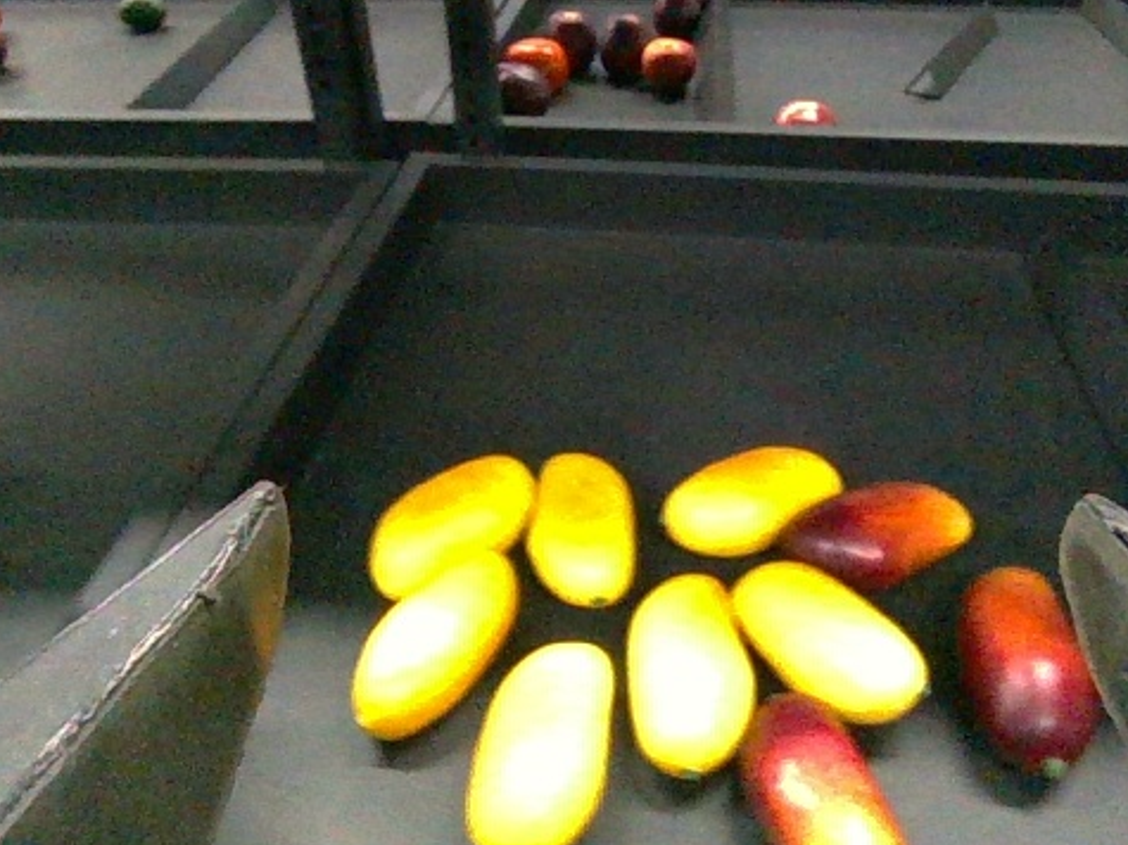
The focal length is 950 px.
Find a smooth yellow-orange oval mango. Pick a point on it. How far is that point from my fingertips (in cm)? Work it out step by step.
Where the fingertips would meet: at (671, 525), depth ≈ 10.0 cm
Smooth yellow-orange oval mango: at (471, 504), depth ≈ 60.0 cm
Forward = object depth - fingertip depth = 60.0 - 10.0 = 50.0 cm
Right of the fingertips ≈ -8.8 cm
Down from the fingertips ≈ 9.9 cm
Total distance = sqrt(forward^2 + right^2 + down^2) = sqrt(50.0^2 + (-8.8)^2 + 9.9^2) = 51.7 cm
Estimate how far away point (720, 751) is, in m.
0.46
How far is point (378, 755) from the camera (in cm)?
50.0
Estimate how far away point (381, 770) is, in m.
0.49
